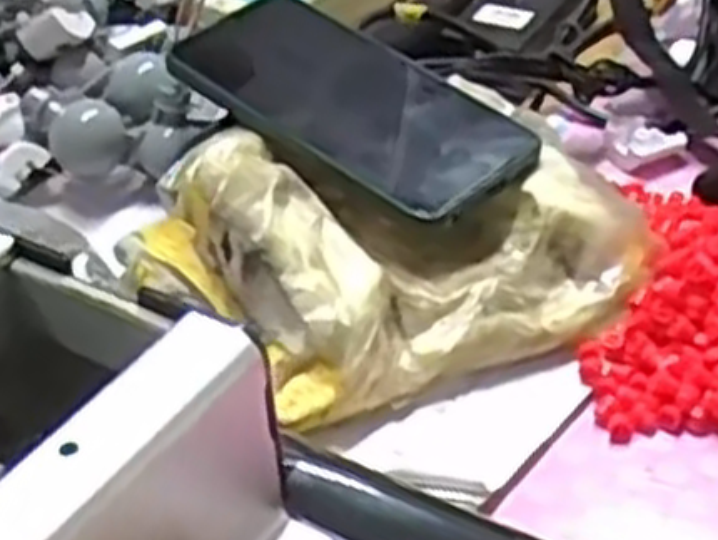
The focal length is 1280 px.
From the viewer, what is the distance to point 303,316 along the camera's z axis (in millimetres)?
494

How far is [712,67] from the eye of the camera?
2.285 feet

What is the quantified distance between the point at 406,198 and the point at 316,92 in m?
0.087

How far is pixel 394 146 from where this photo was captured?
0.547 meters

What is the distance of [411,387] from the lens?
0.495 m

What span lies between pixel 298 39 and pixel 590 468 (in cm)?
26.1

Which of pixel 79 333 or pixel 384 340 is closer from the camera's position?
pixel 79 333

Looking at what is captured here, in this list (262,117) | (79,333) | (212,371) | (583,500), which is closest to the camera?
(212,371)

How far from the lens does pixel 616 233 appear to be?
1.795 ft

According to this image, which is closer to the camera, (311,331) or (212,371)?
(212,371)

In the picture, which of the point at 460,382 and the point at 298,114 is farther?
the point at 298,114

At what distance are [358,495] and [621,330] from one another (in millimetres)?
162

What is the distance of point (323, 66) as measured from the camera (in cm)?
60.3

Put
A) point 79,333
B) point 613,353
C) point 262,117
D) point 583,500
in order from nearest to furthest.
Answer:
point 79,333 < point 583,500 < point 613,353 < point 262,117

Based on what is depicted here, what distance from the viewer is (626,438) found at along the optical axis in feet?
1.591

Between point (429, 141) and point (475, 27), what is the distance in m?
0.210

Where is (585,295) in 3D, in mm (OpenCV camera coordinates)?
(94, 10, 530)

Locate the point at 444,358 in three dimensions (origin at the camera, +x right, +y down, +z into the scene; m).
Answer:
(0.034, 0.035, 0.502)

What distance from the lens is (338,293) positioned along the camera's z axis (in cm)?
49.3

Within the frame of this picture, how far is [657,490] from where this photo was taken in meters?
0.463

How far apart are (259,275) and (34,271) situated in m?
0.158

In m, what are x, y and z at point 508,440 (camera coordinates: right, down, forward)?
(0.057, 0.065, 0.487)

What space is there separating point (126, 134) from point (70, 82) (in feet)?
0.325
